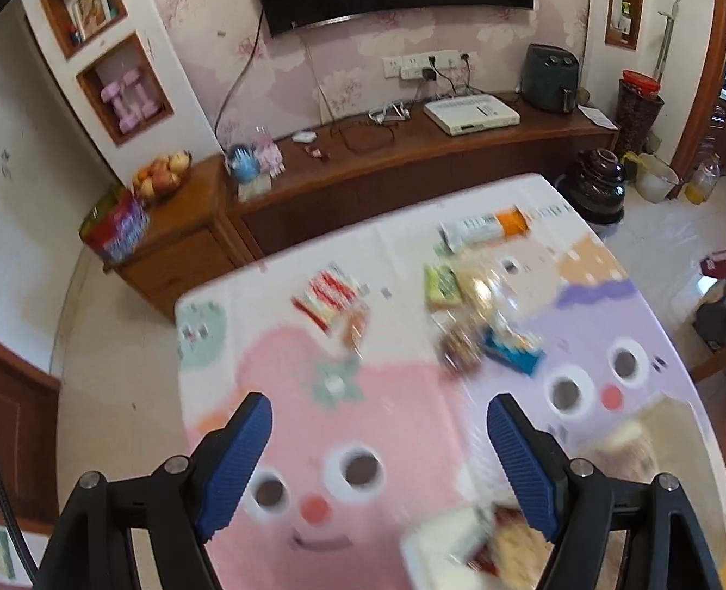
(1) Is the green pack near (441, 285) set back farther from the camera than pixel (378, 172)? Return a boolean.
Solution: false
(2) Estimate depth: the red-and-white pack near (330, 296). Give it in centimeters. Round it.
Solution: 45
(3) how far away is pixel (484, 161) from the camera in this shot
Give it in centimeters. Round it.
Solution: 118
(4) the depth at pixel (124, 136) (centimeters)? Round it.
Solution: 95
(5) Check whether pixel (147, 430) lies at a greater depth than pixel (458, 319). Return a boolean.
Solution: true
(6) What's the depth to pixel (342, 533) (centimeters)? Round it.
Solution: 29
